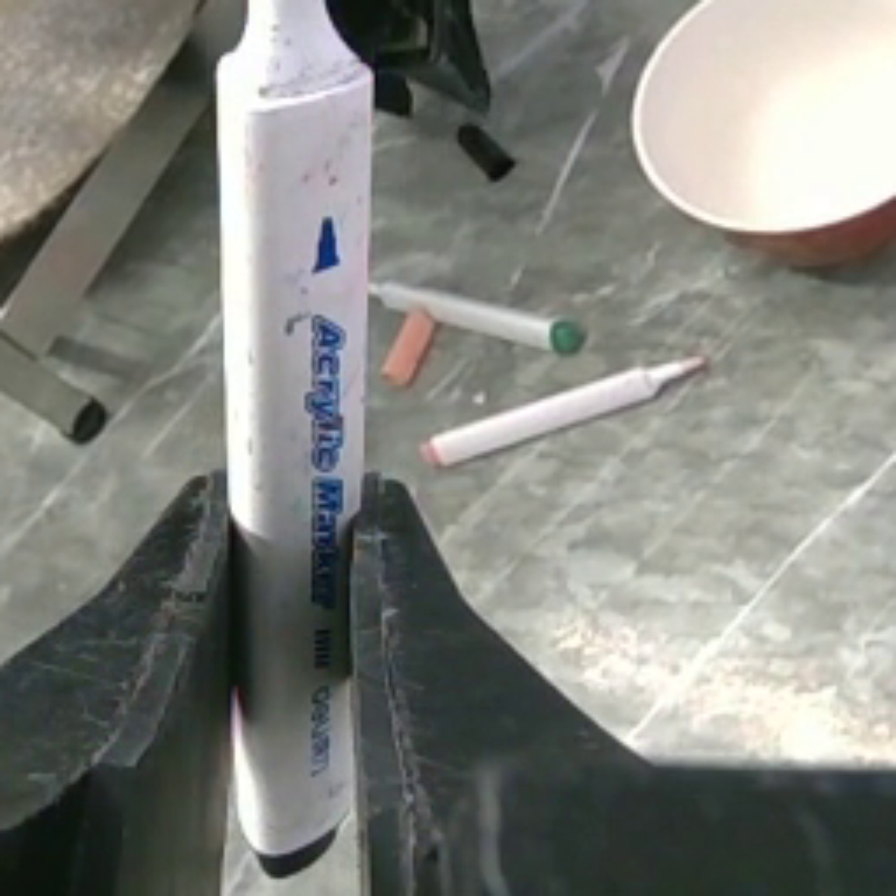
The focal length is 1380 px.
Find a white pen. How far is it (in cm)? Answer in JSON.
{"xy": [292, 85], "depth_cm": 10.7}
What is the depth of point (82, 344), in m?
0.682
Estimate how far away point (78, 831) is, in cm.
6.1
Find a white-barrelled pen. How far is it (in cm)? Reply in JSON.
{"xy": [635, 386], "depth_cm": 50.9}
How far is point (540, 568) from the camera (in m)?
0.500
